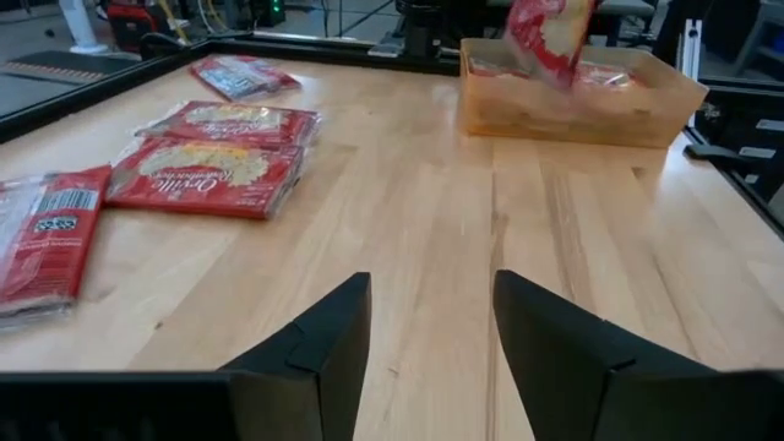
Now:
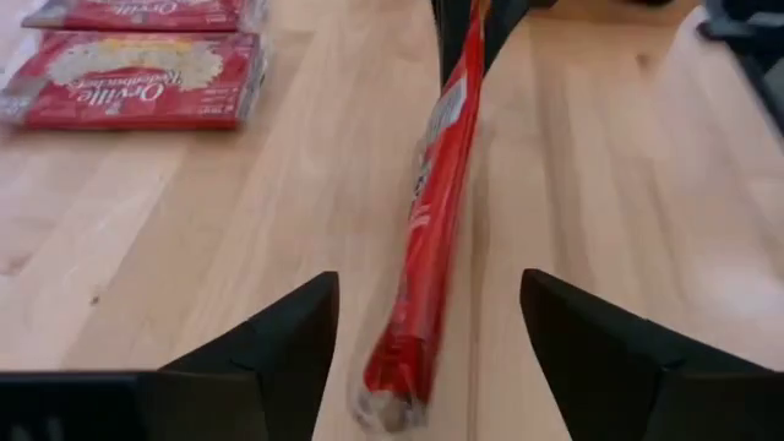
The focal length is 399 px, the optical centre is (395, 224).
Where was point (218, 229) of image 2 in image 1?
[268, 278]
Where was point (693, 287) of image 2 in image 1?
[706, 345]
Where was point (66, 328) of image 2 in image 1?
[131, 345]
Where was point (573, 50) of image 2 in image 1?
[575, 162]
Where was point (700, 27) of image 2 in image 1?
[686, 149]
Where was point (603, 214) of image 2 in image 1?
[610, 282]
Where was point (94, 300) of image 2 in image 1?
[158, 325]
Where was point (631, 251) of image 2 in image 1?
[639, 312]
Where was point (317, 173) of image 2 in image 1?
[355, 241]
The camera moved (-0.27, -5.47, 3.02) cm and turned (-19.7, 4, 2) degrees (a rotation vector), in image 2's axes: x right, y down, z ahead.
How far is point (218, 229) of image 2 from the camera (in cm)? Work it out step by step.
In image 1: (268, 278)
Lens distortion: small
Corrected for the turn = (268, 278) rotated by (19.7, -4, -2) degrees = (234, 144)
Disparity in y = 144 - 229 = -85 px
Pixels from centre = 144 - 224 = -80 px
Depth = (focal length * move down - pixels from centre * move ahead) / disparity = (399 * (-5.47) - (-80) * 3.02) / (-85) = (-2182.53 - (-241.6)) / (-85) = -1940.93 / (-85) = 22.8 cm
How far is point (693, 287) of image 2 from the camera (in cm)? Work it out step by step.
In image 1: (706, 345)
Lens distortion: small
Corrected for the turn = (706, 345) rotated by (19.7, -4, -2) degrees = (655, 192)
Disparity in y = 192 - 287 = -95 px
Pixels from centre = 192 - 224 = -32 px
Depth = (focal length * move down - pixels from centre * move ahead) / disparity = (399 * (-5.47) - (-32) * 3.02) / (-95) = (-2182.53 - (-96.64)) / (-95) = -2085.89 / (-95) = 22.0 cm
